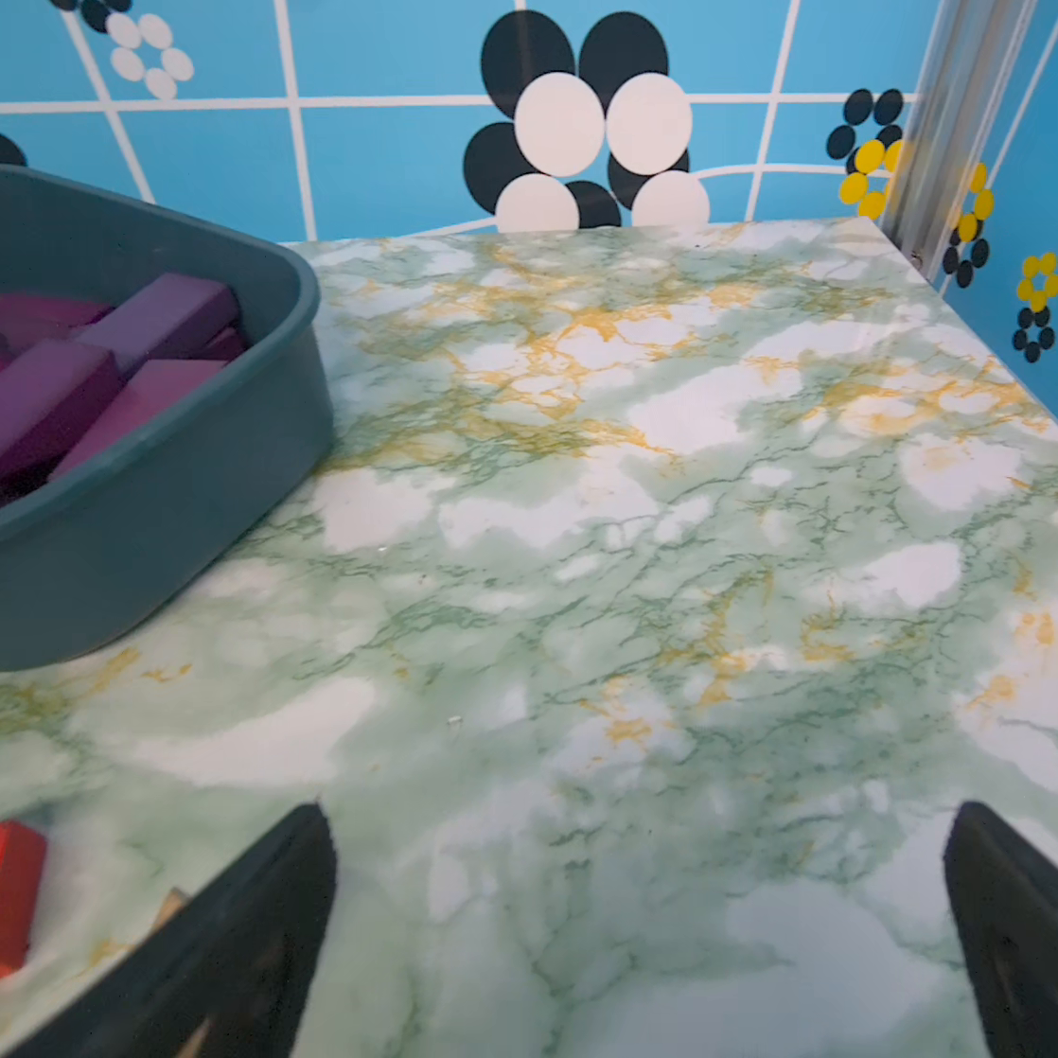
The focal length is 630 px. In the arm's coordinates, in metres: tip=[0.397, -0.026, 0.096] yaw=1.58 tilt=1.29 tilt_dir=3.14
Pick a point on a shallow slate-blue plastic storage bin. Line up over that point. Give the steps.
Shallow slate-blue plastic storage bin: pixel (15, 590)
Where the gripper would land: (609, 981)
Gap right in the picture ≈ -0.161 m
Gap up in the picture ≈ 0.068 m
Picture right, in the arm's axes = (cos(yaw), sin(yaw)) = (cos(1.58), sin(1.58)) = (-0.009, 1.000)
Picture up, in the arm's axes = (-sin(yaw), cos(yaw)) = (-1.000, -0.009)
Move = gap right × picture right + gap up × picture up = -0.161 × (-0.009, 1.000) + 0.068 × (-1.000, -0.009) = (-0.067, -0.162) m
Target = tip + move = (0.397, -0.026) + (-0.067, -0.162) = (0.330, -0.188) m
Distance to move = √((-0.067)² + (-0.162)²) = 0.175 m
Lined up already (within 0.02 m)? 0.175 ≥ 0.02, so no
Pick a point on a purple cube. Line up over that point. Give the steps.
Purple cube: pixel (167, 322)
Where the gripper would land: (609, 981)
Gap right in the picture ≈ -0.179 m
Gap up in the picture ≈ 0.184 m
Picture right, in the arm's axes = (cos(yaw), sin(yaw)) = (cos(1.58), sin(1.58)) = (-0.009, 1.000)
Picture up, in the arm's axes = (-sin(yaw), cos(yaw)) = (-1.000, -0.009)
Move = gap right × picture right + gap up × picture up = -0.179 × (-0.009, 1.000) + 0.184 × (-1.000, -0.009) = (-0.182, -0.181) m
Target = tip + move = (0.397, -0.026) + (-0.182, -0.181) = (0.215, -0.207) m
Distance to move = √((-0.182)² + (-0.181)²) = 0.257 m
Lined up already (within 0.02 m)? 0.257 ≥ 0.02, so no
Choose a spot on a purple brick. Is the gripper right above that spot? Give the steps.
Purple brick: pixel (22, 421)
Where the gripper would land: (609, 981)
Gap right in the picture ≈ -0.187 m
Gap up in the picture ≈ 0.119 m
Picture right, in the arm's axes = (cos(yaw), sin(yaw)) = (cos(1.58), sin(1.58)) = (-0.009, 1.000)
Picture up, in the arm's axes = (-sin(yaw), cos(yaw)) = (-1.000, -0.009)
Move = gap right × picture right + gap up × picture up = -0.187 × (-0.009, 1.000) + 0.119 × (-1.000, -0.009) = (-0.117, -0.188) m
Target = tip + move = (0.397, -0.026) + (-0.117, -0.188) = (0.280, -0.214) m
Distance to move = √((-0.117)² + (-0.188)²) = 0.221 m
Lined up (within 0.02 m)? 0.221 ≥ 0.02, so no
